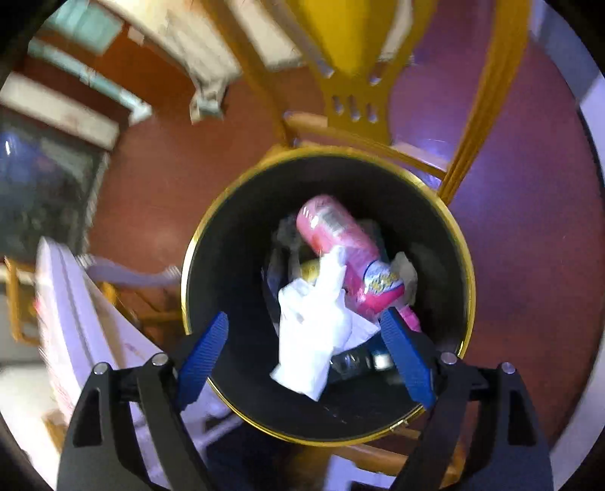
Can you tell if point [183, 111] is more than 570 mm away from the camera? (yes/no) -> Yes
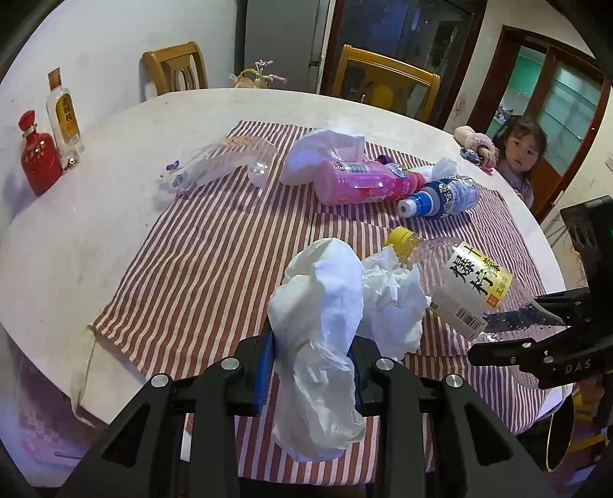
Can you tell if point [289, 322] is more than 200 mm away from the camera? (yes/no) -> No
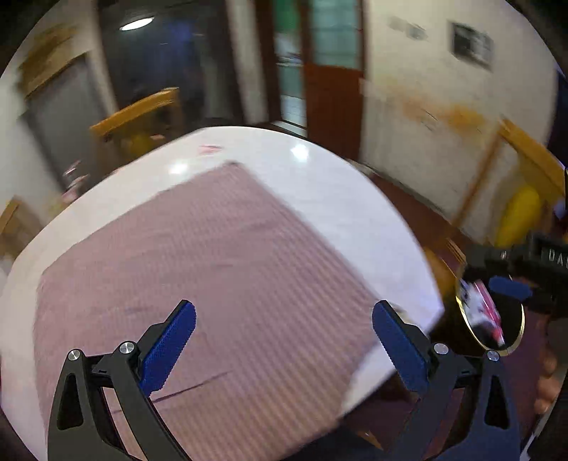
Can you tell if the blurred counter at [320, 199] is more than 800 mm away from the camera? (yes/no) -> No
